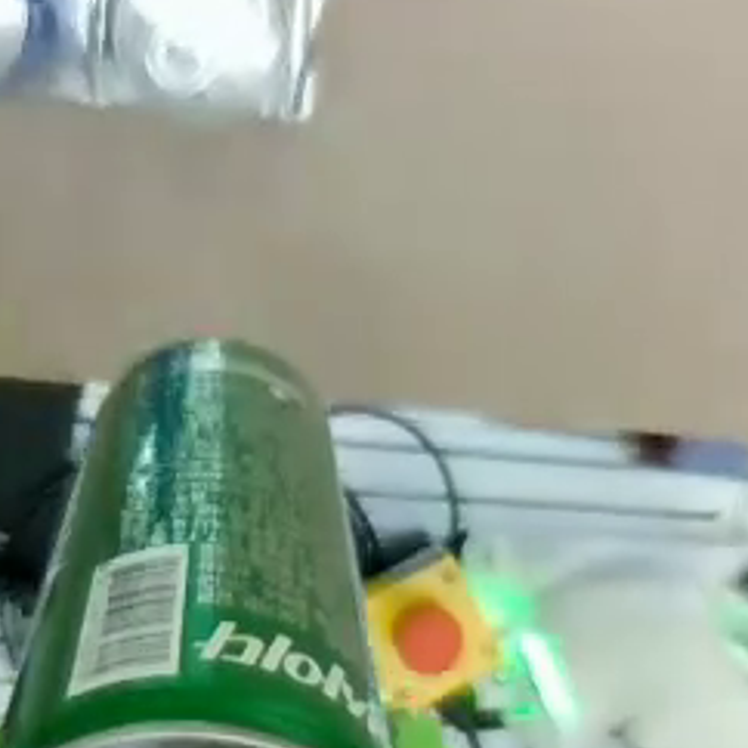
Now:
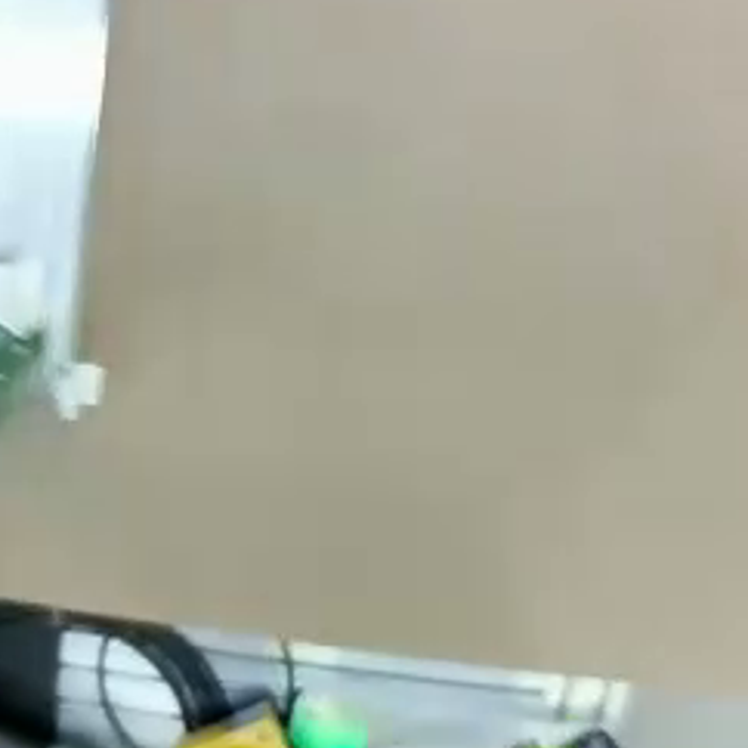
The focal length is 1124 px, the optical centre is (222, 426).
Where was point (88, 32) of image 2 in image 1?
out of view
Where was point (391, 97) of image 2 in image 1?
out of view
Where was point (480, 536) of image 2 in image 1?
[735, 279]
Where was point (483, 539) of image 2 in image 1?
[738, 283]
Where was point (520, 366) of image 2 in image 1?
out of view
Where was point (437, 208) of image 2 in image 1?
out of view
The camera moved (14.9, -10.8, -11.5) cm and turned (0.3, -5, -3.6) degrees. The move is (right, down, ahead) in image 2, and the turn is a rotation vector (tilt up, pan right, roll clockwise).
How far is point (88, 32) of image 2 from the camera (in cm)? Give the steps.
Match in image 1: out of view, so can't triangulate
Estimated depth ≈ 50.4 cm
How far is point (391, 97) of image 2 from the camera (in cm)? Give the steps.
Match in image 1: out of view, so can't triangulate
Estimated depth ≈ 51.2 cm
